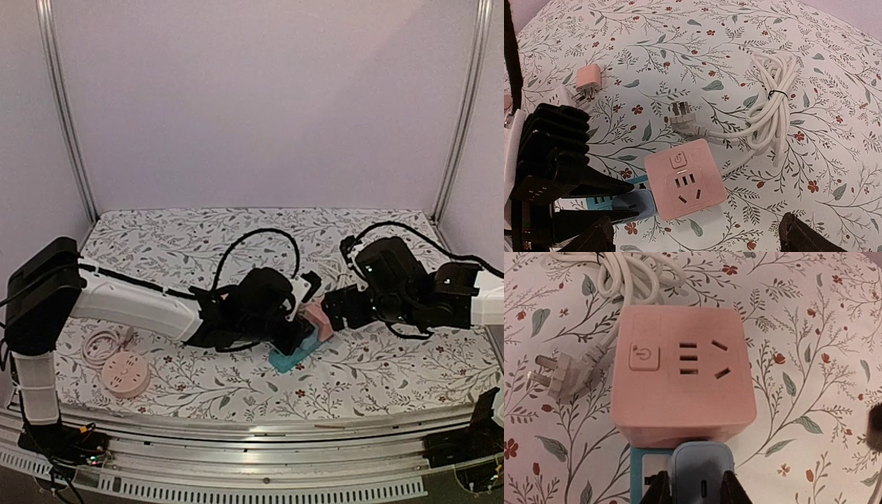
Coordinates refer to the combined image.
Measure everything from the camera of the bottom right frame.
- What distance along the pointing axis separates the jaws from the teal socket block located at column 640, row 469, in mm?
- 28 mm in the pointing direction.
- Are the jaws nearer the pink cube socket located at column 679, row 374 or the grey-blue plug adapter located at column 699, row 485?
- The closer one is the grey-blue plug adapter.
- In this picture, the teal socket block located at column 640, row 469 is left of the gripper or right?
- Looks like left.
